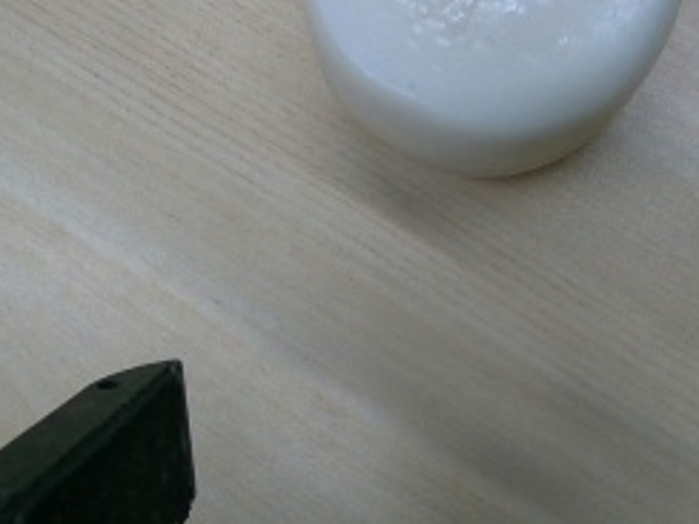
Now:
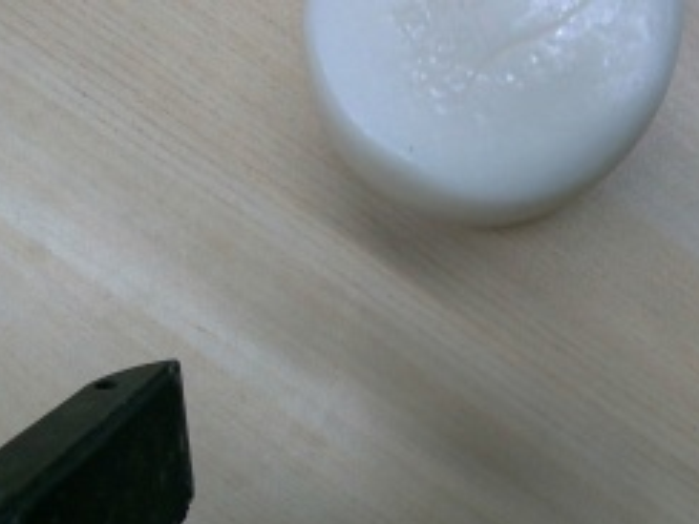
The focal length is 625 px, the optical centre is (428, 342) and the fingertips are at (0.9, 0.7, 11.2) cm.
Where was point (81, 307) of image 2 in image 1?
[100, 286]
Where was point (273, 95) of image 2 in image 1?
[280, 63]
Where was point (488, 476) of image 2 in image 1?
[515, 444]
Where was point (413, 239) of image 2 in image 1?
[426, 198]
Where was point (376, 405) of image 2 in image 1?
[396, 371]
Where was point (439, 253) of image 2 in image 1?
[453, 211]
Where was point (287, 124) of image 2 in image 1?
[296, 91]
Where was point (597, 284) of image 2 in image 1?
[619, 235]
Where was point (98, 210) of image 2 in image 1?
[114, 189]
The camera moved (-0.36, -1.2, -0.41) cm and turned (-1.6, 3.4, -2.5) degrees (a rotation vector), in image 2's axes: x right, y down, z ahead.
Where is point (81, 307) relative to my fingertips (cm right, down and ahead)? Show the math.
Match in image 1: (100, 286)
Lens distortion: small
Without the rotation = (100, 286) rotated by (1.6, -3.4, 2.5) degrees = (53, 251)
Parallax in y = 251 - 307 = -56 px
Pixels from centre = 251 - 342 = -91 px
Depth = (focal length × move down - pixels from centre × move ahead) / parallax = (625 × (-1.2) - (-91) × (-0.41)) / (-56) = (-750 - 37.31) / (-56) = -787.31 / (-56) = 14.1 cm
Right of the camera = (x - centre x) × depth / focal length = (81 - 428) × 14.1 / 625 = -7.8 cm
Down from the camera = (y - centre y) × depth / focal length = (307 - 342) × 14.1 / 625 = -0.8 cm
From the fingertips = (right, down, depth) - fingertips = (-7.8, -0.8, 14.1) - (0.9, 0.7, 11.2) = (-8.7, -1.5, 2.9) cm
Is that point where the fingertips would close? no
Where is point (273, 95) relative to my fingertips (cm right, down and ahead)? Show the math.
Match in image 1: (280, 63)
Lens distortion: small
Without the rotation = (280, 63) rotated by (1.6, -3.4, 2.5) degrees = (251, 30)
Parallax in y = 30 - 95 = -65 px
Pixels from centre = 30 - 342 = -312 px
Depth = (focal length × move down - pixels from centre × move ahead) / parallax = (625 × (-1.2) - (-312) × (-0.41)) / (-65) = (-750 - 127.92) / (-65) = -877.92 / (-65) = 13.5 cm
Right of the camera = (x - centre x) × depth / focal length = (273 - 428) × 13.5 / 625 = -3.3 cm
Down from the camera = (y - centre y) × depth / focal length = (95 - 342) × 13.5 / 625 = -5.3 cm
From the fingertips = (right, down, depth) - fingertips = (-3.3, -5.3, 13.5) - (0.9, 0.7, 11.2) = (-4.2, -6.0, 2.3) cm
Is that point where the fingertips would close? no
